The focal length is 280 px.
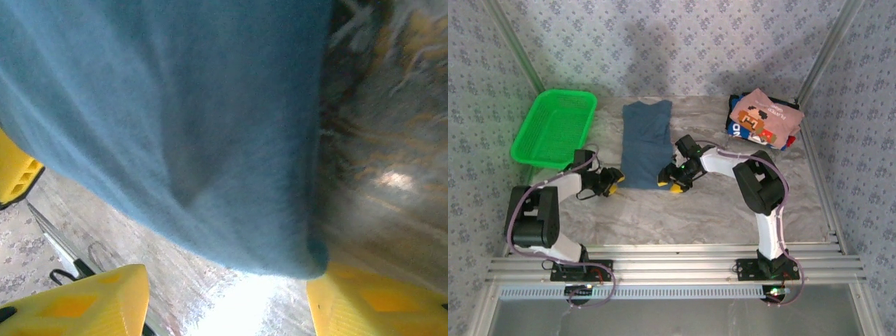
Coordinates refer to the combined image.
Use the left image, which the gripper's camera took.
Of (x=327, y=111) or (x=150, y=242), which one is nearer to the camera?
(x=327, y=111)

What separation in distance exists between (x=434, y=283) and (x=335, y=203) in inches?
1.13

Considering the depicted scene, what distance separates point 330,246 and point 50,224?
52.2 centimetres

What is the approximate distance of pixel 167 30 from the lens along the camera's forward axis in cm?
6.3

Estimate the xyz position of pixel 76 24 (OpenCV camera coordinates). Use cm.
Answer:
(-4.0, -3.9, 7.6)

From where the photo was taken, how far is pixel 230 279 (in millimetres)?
136

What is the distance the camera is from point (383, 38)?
0.168ft

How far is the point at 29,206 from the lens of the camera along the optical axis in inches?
21.96

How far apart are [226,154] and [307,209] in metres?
0.027

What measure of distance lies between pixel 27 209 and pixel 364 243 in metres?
0.670

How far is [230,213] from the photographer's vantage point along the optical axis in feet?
0.277

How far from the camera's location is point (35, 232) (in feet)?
1.967

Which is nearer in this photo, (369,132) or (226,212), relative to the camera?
(369,132)

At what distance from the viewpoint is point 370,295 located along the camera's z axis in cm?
7.1

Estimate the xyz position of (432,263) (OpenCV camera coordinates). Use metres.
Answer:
(0.049, 0.022, 0.065)

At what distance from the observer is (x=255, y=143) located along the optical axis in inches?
2.68

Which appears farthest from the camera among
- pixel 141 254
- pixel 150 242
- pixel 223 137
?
pixel 141 254
